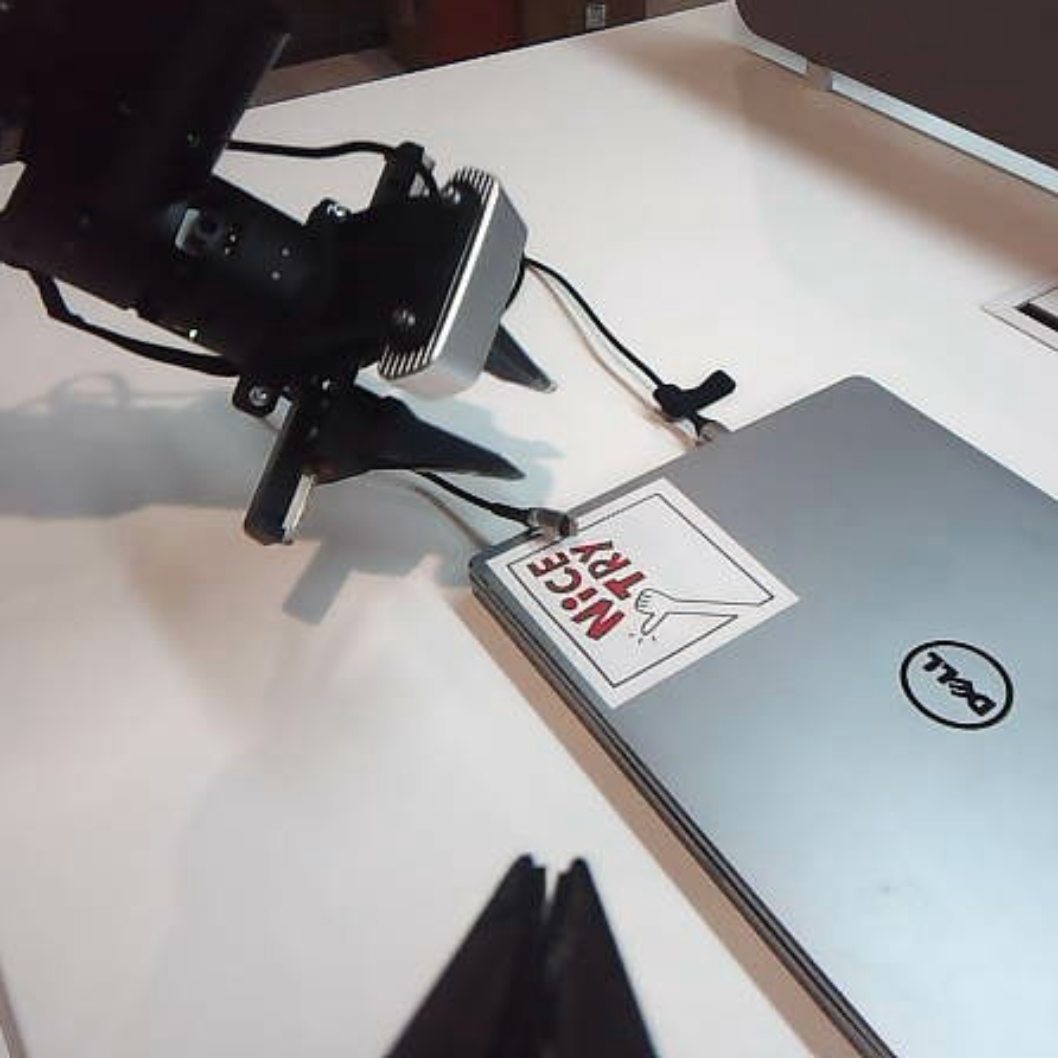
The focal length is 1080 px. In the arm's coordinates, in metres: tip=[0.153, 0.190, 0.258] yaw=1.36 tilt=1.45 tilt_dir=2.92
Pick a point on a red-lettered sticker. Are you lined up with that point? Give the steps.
Red-lettered sticker: pixel (625, 591)
Where the gripper would land, going straight down: below the picture
Gap right in the picture ≈ 0.008 m
Gap up in the picture ≈ 0.255 m
Picture right, in the arm's axes = (cos(yaw), sin(yaw)) = (cos(1.36), sin(1.36)) = (0.209, 0.978)
Picture up, in the arm's axes = (-sin(yaw), cos(yaw)) = (-0.978, 0.209)
Move = gap right · picture right + gap up · picture up = 0.008 · (0.209, 0.978) + 0.255 · (-0.978, 0.209) = (-0.248, 0.061) m
Goal = tip + move = (0.153, 0.190) + (-0.248, 0.061) = (-0.095, 0.251) m
Distance to move = √((-0.248)² + 0.061²) = 0.255 m
Lined up (within 0.02 m)? 0.255 ≥ 0.02, so no
